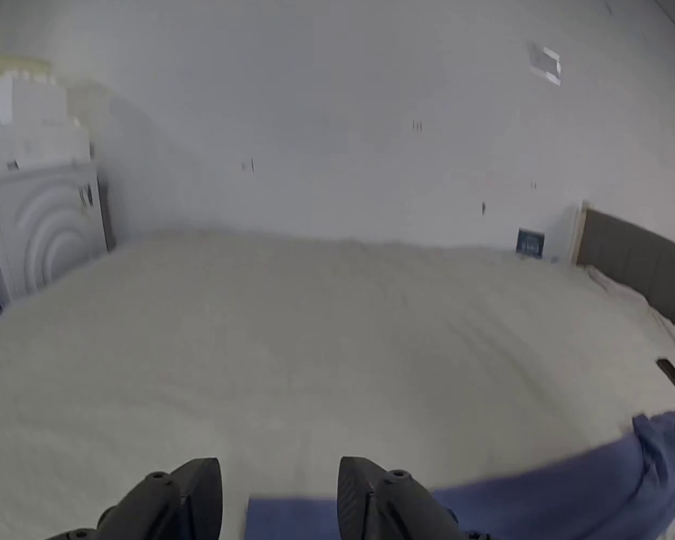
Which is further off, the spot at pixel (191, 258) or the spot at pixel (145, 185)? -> Of the spot at pixel (191, 258) and the spot at pixel (145, 185), the one with the larger depth is the spot at pixel (145, 185).
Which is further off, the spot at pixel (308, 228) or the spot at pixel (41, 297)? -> Of the spot at pixel (308, 228) and the spot at pixel (41, 297), the one with the larger depth is the spot at pixel (308, 228).
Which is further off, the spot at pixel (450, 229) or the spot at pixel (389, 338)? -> Of the spot at pixel (450, 229) and the spot at pixel (389, 338), the one with the larger depth is the spot at pixel (450, 229).
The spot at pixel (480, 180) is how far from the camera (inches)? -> The spot at pixel (480, 180) appears at a camera distance of 48.9 inches.
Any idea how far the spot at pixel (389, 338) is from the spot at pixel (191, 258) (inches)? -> The spot at pixel (191, 258) lies at a distance from the spot at pixel (389, 338) of about 22.8 inches.
